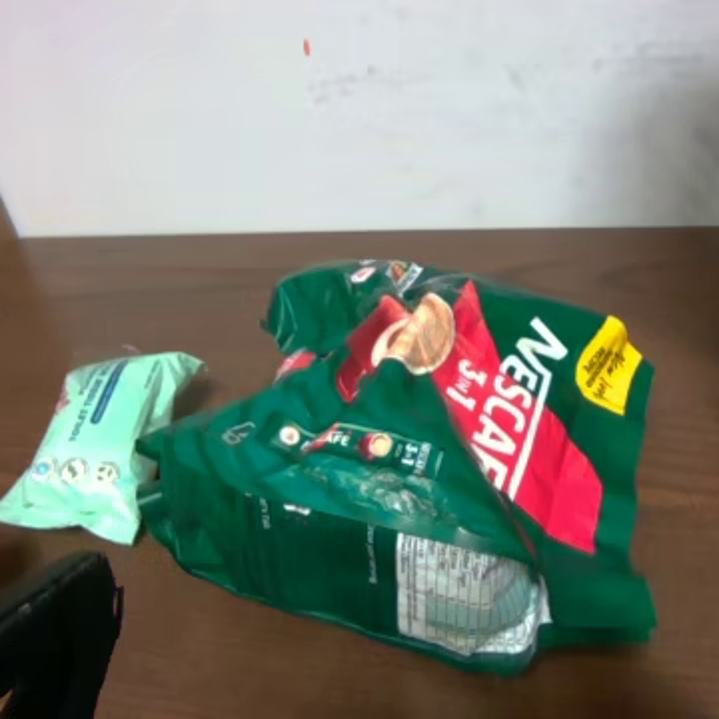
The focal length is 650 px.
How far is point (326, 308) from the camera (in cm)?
35.1
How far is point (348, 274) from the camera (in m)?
0.355
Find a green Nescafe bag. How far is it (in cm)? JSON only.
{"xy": [398, 498], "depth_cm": 23.3}
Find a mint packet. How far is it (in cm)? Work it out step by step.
Location: (74, 490)
Edges: (60, 526), (128, 357)
Span in the image = sqrt((128 - 60)^2 + (526 - 357)^2) = 182 px
Real span: about 9.9 cm
Distance from the camera = focal length * real span / span in the image = 650 * 9.9 / 182 = 35.4 cm
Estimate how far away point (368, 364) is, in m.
0.283
